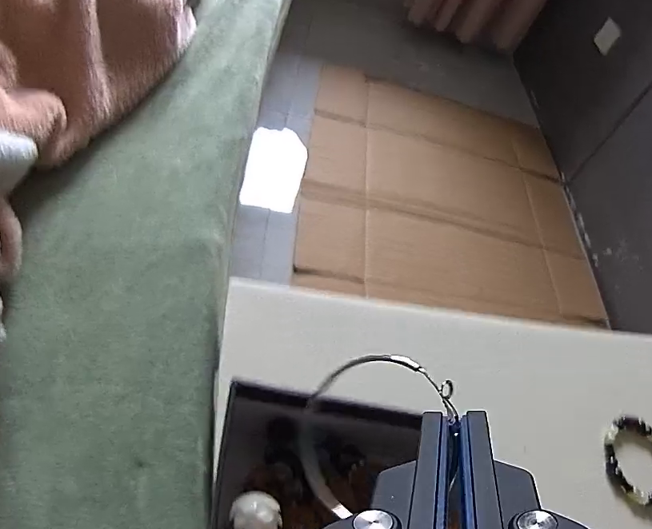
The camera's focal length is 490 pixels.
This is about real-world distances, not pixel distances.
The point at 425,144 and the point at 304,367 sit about 0.964 m from each other.
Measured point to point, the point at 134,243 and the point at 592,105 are 1.209 m apart.
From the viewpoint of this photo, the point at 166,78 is 0.340 m away.
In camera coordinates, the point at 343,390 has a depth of 0.237 m.
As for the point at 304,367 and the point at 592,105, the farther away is the point at 592,105.
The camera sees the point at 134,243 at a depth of 0.255 m.
